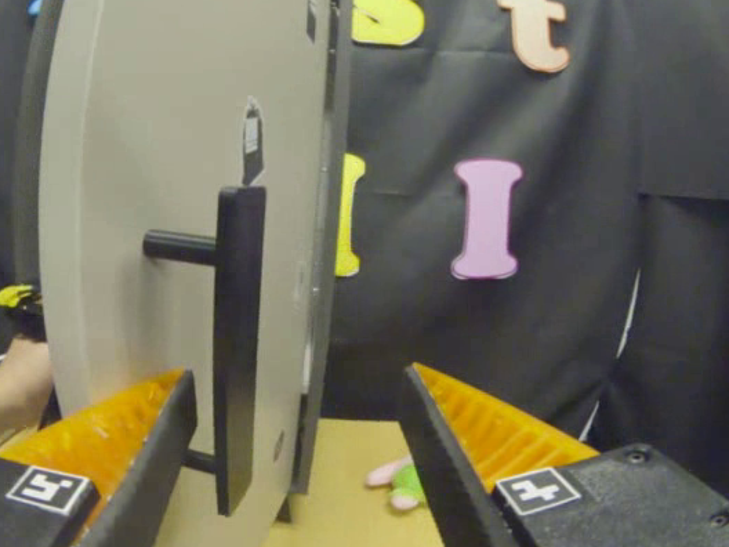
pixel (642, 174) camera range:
90 centimetres.
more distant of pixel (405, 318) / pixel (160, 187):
Pixel (405, 318).
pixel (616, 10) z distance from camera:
81 centimetres.
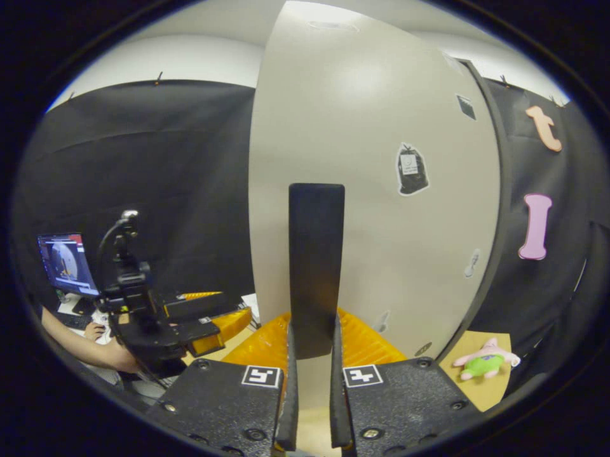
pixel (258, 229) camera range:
13 centimetres.
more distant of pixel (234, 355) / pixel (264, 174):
Pixel (264, 174).
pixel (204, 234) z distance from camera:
107 centimetres.
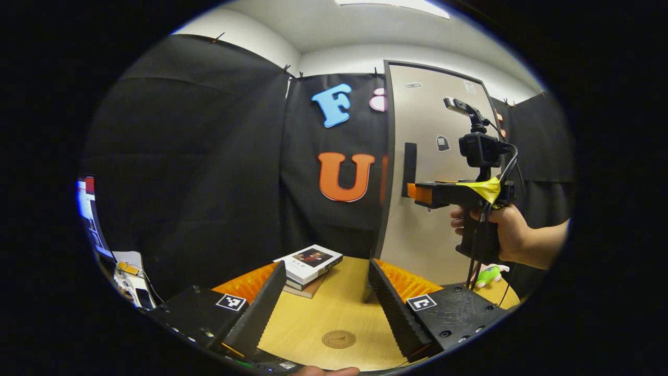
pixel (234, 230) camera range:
68 centimetres.
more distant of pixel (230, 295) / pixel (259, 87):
Pixel (259, 87).
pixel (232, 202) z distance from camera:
67 centimetres.
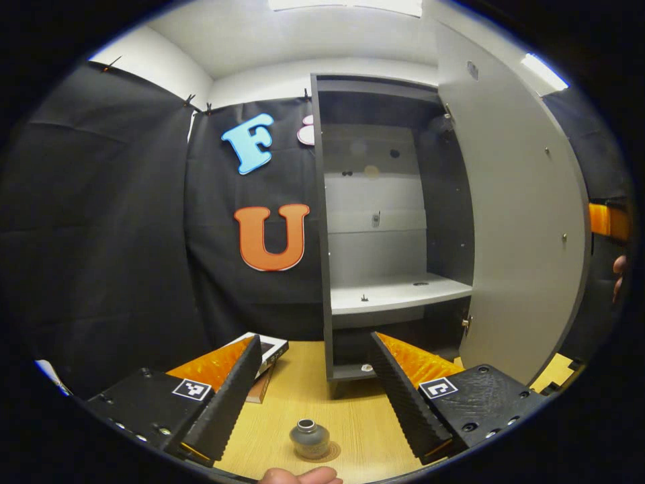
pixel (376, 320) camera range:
64 centimetres.
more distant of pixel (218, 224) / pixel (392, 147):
Pixel (218, 224).
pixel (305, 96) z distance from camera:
89 centimetres.
